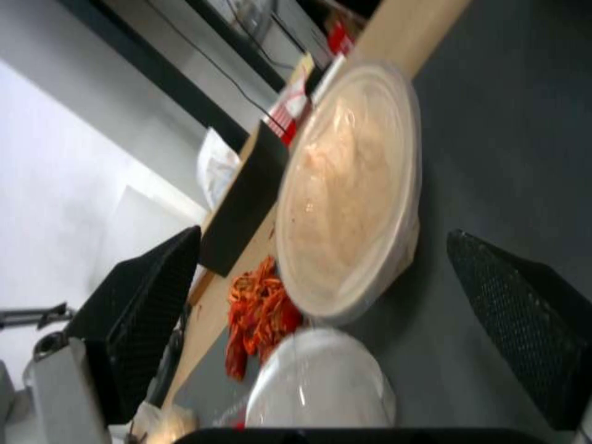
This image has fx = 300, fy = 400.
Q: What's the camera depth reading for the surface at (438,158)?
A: approx. 32.3 cm
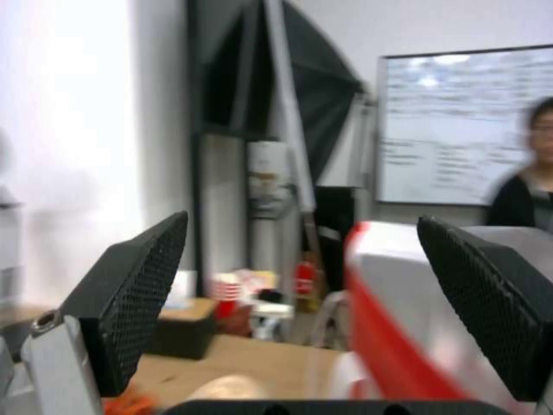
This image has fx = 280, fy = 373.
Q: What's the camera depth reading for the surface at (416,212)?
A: approx. 249.0 cm
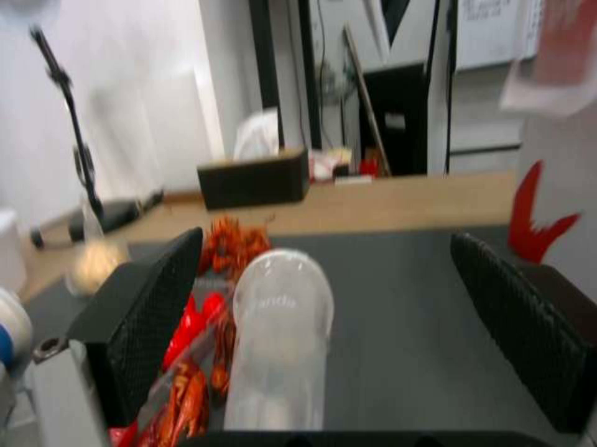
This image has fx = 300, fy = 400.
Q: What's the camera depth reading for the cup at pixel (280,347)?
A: approx. 22.2 cm
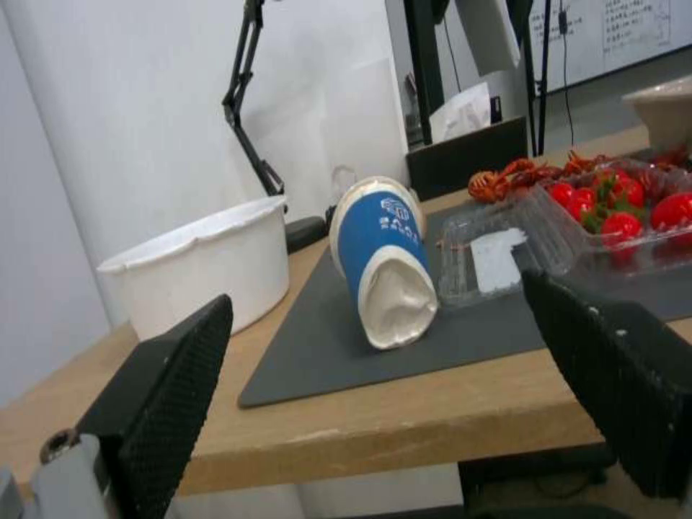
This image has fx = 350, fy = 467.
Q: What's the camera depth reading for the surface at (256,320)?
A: approx. 41.8 cm
